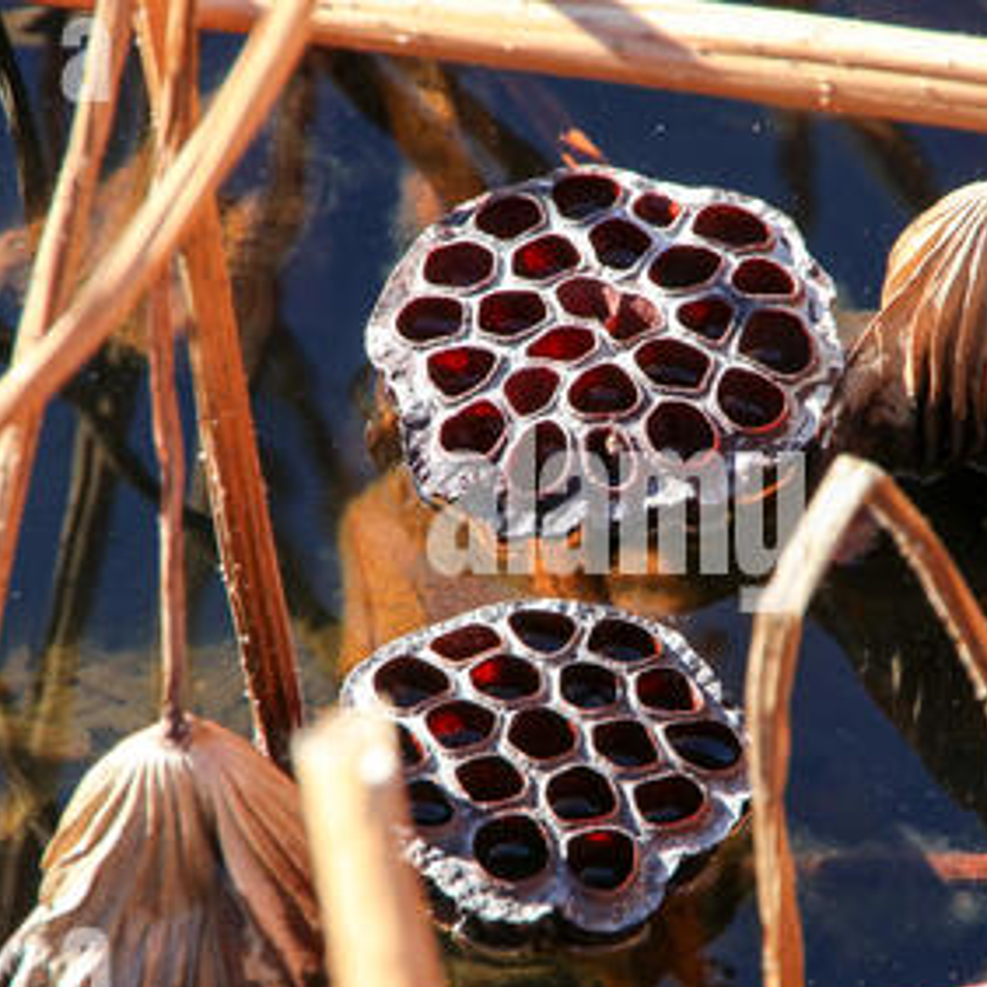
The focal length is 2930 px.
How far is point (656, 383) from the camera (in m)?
0.624
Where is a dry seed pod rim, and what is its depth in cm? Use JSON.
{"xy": [624, 281], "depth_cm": 63.8}
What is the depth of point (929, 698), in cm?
61.3
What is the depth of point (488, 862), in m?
0.562
